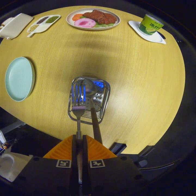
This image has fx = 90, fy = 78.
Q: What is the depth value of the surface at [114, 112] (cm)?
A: Roughly 27.8 cm.
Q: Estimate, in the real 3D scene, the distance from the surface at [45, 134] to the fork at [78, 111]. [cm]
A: Roughly 31.5 cm.
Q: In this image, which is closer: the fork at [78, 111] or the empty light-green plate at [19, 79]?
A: The fork.
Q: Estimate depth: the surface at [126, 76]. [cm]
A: Roughly 25.7 cm.
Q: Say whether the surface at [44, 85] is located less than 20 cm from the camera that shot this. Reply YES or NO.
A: NO.
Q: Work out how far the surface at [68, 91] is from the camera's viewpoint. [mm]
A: Roughly 276 mm.
